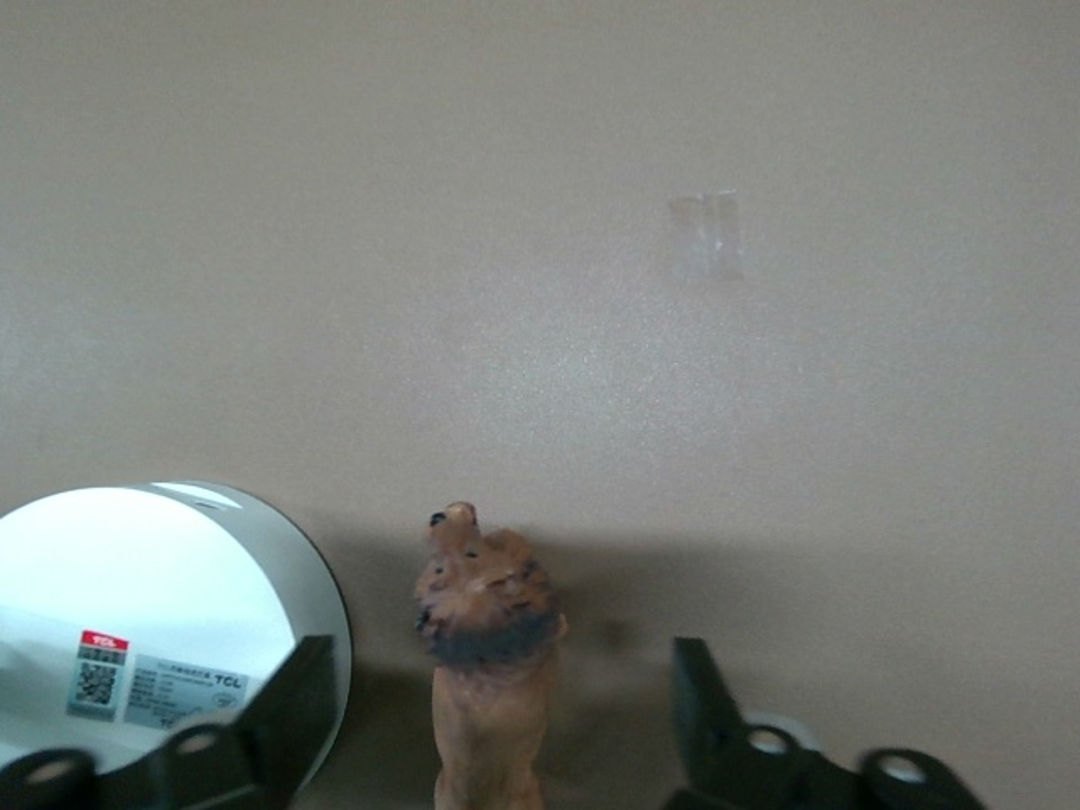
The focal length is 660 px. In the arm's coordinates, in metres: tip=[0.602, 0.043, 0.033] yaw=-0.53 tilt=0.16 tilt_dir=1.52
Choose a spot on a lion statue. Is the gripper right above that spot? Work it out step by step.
Lion statue: at (491, 677)
Going straight down, the gripper lands at: (504, 659)
Error right in the picture ≈ 0.001 m
Error up in the picture ≈ 0.003 m
Picture right, in the arm's axes = (cos(yaw), sin(yaw)) = (cos(-0.53), sin(-0.53)) = (0.863, -0.506)
Picture up, in the arm's axes = (-sin(yaw), cos(yaw)) = (0.506, 0.863)
Move = error right * picture right + error up * picture up = 0.001 * (0.863, -0.506) + 0.003 * (0.506, 0.863) = (0.002, 0.002) m
Target = tip + move = (0.602, 0.043) + (0.002, 0.002) = (0.604, 0.045) m
Distance to move = sqrt(0.002^2 + 0.002^2) = 0.003 m
Lined up (within 0.02 m)? 0.003 < 0.02, so yes
